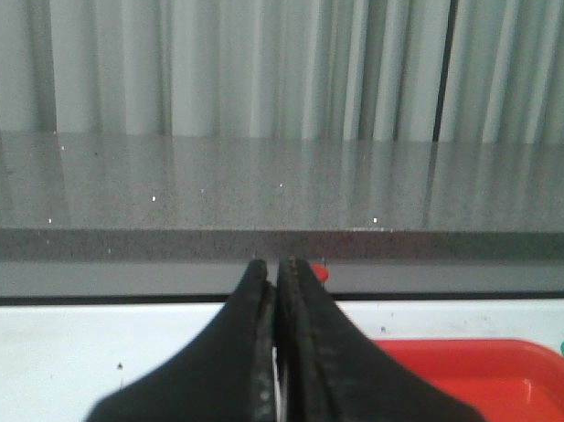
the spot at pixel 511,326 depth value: 53.1 cm
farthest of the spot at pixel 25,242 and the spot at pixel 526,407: The spot at pixel 25,242
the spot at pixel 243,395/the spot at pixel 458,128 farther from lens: The spot at pixel 458,128
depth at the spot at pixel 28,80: 97.7 cm
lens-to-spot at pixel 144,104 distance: 99.6 cm
